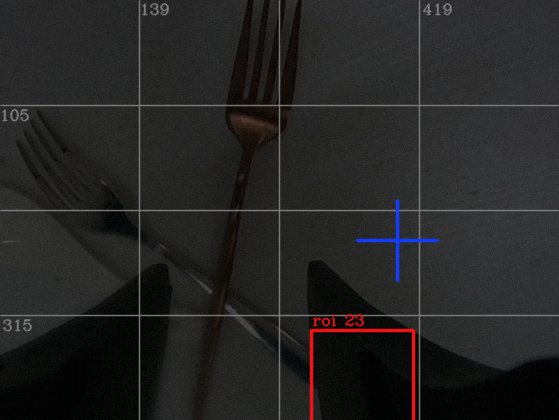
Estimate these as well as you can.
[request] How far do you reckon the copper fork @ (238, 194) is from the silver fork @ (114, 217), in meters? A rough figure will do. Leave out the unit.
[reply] 0.06
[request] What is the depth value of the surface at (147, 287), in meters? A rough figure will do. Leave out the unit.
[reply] 0.12
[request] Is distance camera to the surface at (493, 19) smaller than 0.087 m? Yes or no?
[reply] no
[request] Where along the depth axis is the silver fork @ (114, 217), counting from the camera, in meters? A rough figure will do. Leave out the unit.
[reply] 0.23
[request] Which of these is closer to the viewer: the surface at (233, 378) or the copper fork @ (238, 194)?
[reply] copper fork @ (238, 194)
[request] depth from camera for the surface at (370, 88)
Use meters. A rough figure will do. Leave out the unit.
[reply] 0.20
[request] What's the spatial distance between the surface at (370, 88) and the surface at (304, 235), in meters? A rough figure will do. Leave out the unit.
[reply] 0.07
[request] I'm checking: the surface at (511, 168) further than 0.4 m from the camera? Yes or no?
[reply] no
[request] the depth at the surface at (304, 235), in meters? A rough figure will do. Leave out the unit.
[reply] 0.23
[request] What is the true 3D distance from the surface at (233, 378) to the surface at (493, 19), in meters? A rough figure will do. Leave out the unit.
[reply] 0.20
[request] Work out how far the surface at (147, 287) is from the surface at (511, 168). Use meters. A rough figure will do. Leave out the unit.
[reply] 0.16
